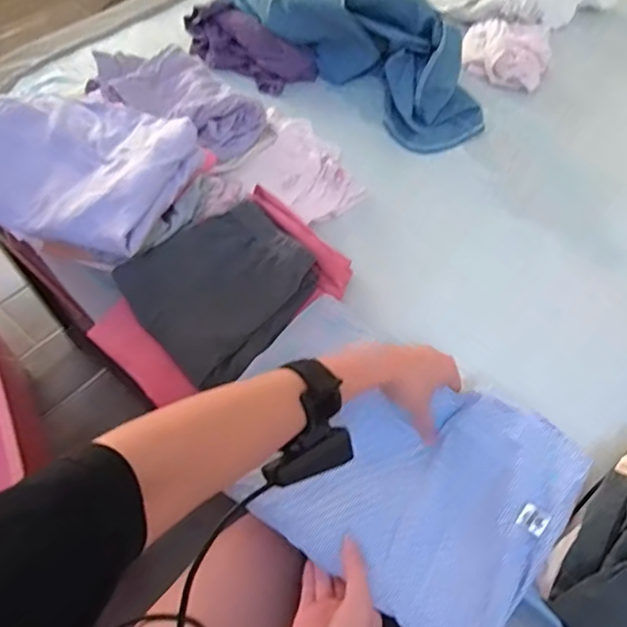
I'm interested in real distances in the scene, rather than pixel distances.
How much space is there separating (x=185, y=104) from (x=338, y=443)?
474 millimetres

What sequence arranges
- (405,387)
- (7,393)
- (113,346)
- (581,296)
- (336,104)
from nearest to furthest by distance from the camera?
(405,387) → (113,346) → (581,296) → (336,104) → (7,393)

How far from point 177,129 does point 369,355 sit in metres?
0.336

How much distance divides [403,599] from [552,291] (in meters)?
0.391

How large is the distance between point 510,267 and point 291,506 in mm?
388

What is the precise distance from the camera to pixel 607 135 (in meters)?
0.797

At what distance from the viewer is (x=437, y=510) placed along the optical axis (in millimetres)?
511

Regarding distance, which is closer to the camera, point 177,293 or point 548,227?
point 177,293

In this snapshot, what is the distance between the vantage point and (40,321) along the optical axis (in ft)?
4.519

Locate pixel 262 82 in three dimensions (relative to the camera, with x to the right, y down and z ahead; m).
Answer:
(-0.068, -0.326, 0.846)

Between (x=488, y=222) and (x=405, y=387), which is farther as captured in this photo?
(x=488, y=222)

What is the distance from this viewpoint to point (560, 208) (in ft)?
2.344

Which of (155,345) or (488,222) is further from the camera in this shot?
(488,222)

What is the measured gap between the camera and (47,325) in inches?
54.55

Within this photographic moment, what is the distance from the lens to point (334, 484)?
1.737 feet

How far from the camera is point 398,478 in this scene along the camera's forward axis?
531mm

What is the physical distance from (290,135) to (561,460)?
1.661 feet

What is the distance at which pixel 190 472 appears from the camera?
0.355 m

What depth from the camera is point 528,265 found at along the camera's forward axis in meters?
0.686

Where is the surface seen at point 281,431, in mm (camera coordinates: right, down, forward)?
(-21, 84, 407)

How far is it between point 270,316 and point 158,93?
34.6cm

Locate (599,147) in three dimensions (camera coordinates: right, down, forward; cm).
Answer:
(40.0, -23.1, 78.2)

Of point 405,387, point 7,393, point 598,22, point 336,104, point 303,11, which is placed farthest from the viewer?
point 7,393
